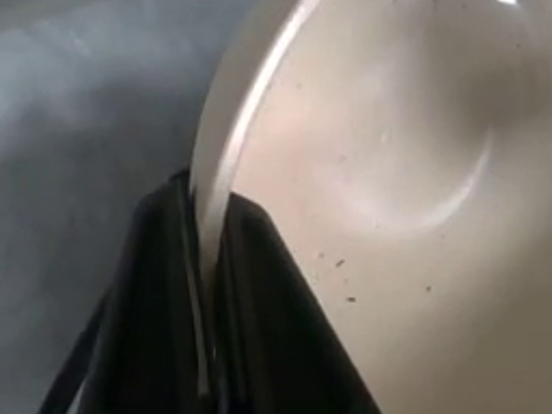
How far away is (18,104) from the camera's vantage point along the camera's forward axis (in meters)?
0.603

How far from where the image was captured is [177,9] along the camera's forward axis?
2.080ft

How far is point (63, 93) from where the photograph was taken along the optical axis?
614 mm

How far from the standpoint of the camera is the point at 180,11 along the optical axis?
24.98 inches

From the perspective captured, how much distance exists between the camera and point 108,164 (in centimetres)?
63.2

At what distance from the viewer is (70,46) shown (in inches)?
24.03

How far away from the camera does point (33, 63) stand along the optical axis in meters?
0.603

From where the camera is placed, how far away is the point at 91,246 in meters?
0.636

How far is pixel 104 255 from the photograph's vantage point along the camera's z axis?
0.642m
